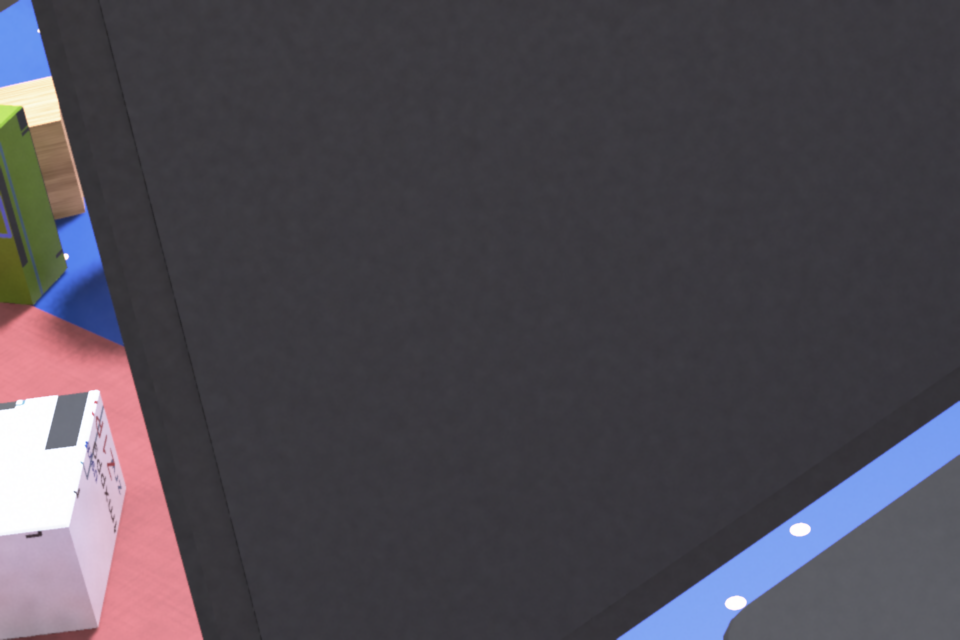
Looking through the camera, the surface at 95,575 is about 87 centimetres away.
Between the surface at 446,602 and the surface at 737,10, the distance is 15 centimetres.
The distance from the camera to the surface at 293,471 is 54 centimetres.
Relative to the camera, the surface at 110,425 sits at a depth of 97 centimetres.
